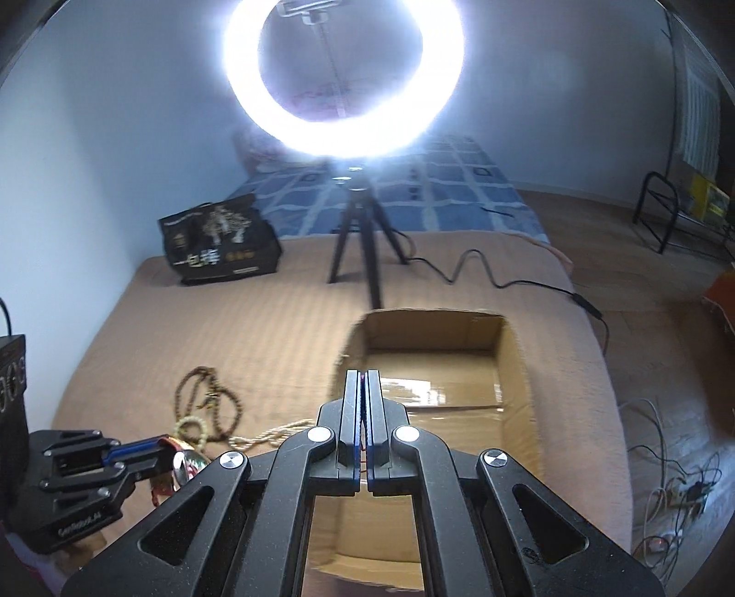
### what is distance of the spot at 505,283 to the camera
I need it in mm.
397

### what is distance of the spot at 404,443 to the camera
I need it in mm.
74

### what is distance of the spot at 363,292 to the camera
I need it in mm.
428

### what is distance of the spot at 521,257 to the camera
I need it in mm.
439

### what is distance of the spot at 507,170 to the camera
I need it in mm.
1326

